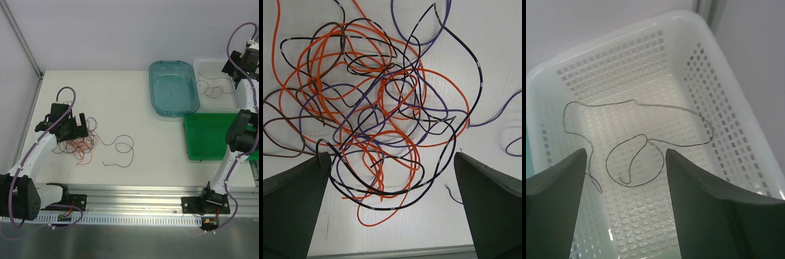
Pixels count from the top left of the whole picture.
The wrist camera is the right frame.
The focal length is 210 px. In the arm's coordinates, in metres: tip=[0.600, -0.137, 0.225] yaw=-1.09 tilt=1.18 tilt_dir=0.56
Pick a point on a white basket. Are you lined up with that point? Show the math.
White basket: pixel (615, 51)
Spot straight below the gripper: (648, 177)
Gap right in the image ≈ -0.035 m
Gap up in the image ≈ 0.174 m
Image right, in the arm's axes = (cos(yaw), sin(yaw)) = (cos(-1.09), sin(-1.09)) = (0.462, -0.887)
Image up, in the arm's axes = (-sin(yaw), cos(yaw)) = (0.887, 0.462)
Move = gap right × image right + gap up × image up = -0.035 × (0.462, -0.887) + 0.174 × (0.887, 0.462) = (0.138, 0.111) m
Goal = tip + move = (0.600, -0.137) + (0.138, 0.111) = (0.738, -0.026) m
Length of the move = √(0.138² + 0.111²) = 0.177 m
Lined up (within 0.02 m)? 0.177 ≥ 0.02, so no
